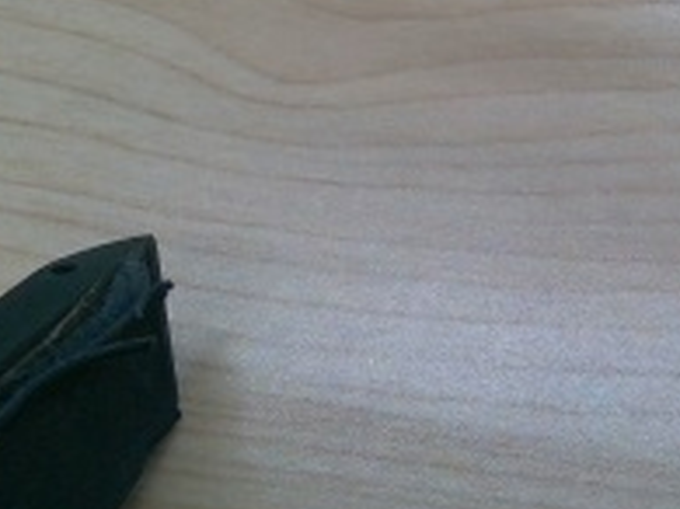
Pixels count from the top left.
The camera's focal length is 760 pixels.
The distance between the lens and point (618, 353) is 3.7 in.
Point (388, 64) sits 4.7 in from the camera.
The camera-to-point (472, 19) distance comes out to 4.7 in.
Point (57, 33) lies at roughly 5.2 in from the camera.
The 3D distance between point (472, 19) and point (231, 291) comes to 2.3 in.
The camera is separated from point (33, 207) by 4.6 in.
